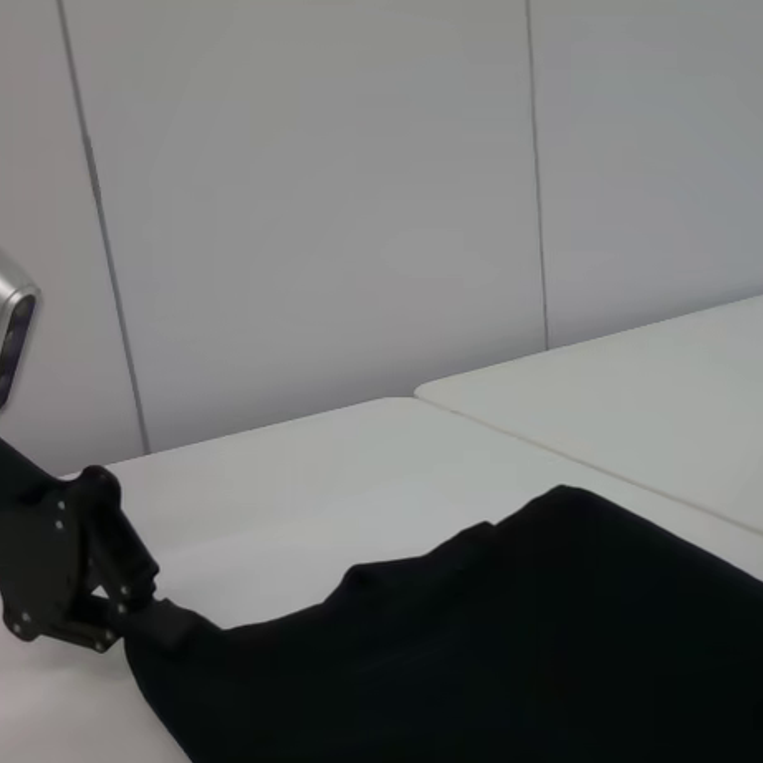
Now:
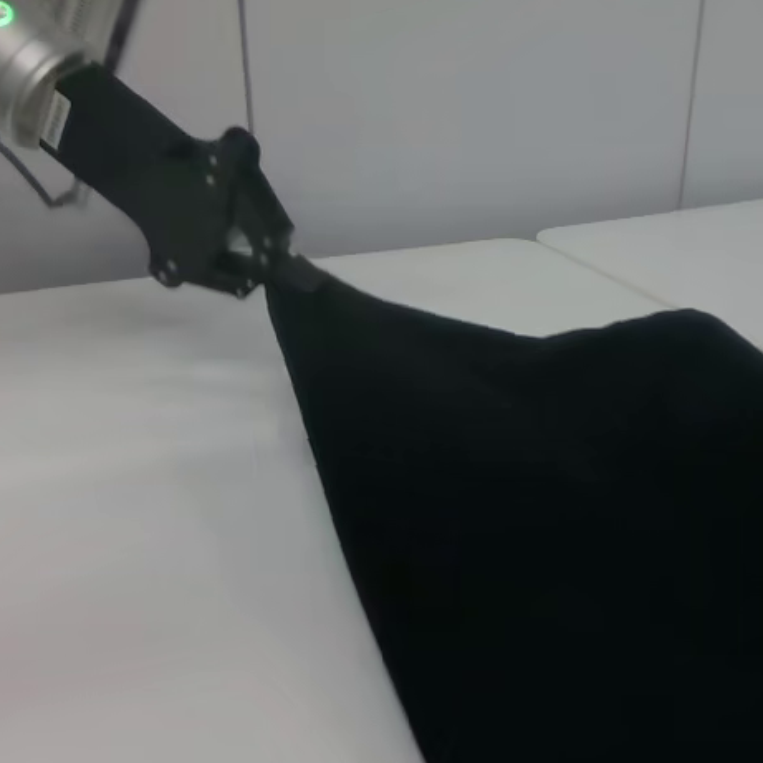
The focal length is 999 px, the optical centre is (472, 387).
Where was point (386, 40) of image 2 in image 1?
[246, 231]
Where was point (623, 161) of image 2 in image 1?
[488, 309]
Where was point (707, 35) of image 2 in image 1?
[547, 188]
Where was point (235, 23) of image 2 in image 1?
[96, 236]
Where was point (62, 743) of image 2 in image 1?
out of view
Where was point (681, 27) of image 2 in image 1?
[521, 184]
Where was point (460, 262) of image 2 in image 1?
[344, 429]
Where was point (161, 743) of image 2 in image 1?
out of view
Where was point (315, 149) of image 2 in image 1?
[188, 340]
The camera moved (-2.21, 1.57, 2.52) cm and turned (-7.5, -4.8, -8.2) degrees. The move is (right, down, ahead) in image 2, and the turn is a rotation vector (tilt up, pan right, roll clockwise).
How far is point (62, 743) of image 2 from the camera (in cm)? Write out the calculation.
In image 1: out of view, so can't triangulate
Depth by eye ≈ 29.6 cm
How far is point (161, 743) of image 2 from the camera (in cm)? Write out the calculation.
In image 1: out of view, so can't triangulate
Depth by eye ≈ 29.7 cm
